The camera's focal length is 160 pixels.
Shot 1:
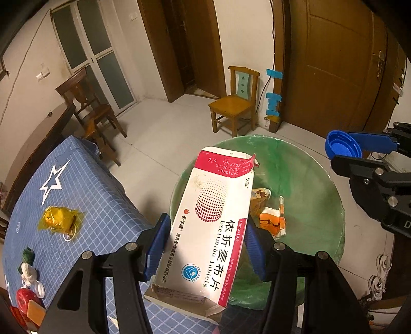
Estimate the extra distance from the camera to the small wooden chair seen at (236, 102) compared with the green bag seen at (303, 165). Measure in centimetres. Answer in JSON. {"answer_cm": 86.0}
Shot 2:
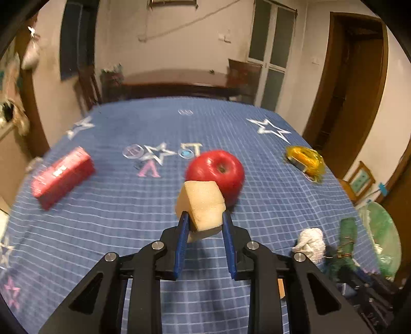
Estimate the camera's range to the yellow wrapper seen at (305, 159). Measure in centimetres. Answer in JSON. {"answer_cm": 28.7}
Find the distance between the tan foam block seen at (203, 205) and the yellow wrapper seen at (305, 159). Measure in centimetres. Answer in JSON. {"answer_cm": 28.4}
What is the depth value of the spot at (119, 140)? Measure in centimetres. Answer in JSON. {"answer_cm": 31.6}
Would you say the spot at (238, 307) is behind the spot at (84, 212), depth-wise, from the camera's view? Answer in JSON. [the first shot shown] {"answer": false}
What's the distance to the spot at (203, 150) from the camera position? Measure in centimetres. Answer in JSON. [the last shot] {"answer_cm": 31.8}
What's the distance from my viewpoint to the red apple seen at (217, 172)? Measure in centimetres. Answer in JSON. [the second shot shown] {"answer_cm": 18.4}
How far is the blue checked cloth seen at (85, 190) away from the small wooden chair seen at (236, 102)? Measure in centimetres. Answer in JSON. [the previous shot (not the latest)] {"answer_cm": 111.9}
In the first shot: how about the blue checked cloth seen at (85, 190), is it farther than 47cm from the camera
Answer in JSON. {"answer": false}
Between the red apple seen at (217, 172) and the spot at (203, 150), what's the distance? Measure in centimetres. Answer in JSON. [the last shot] {"answer_cm": 14.3}
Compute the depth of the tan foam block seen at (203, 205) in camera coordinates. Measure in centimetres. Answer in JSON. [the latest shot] {"answer_cm": 11.1}
